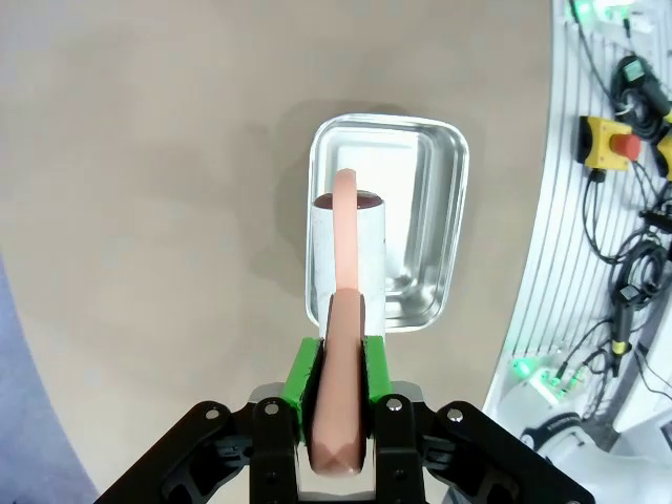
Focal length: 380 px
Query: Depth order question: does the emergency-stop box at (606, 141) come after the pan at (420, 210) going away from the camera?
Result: yep
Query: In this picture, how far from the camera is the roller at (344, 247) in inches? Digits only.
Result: 7.4
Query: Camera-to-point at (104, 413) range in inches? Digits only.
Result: 15.8
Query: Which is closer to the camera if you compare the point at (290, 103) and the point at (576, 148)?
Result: point at (290, 103)
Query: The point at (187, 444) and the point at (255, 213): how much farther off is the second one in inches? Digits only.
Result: 9.9
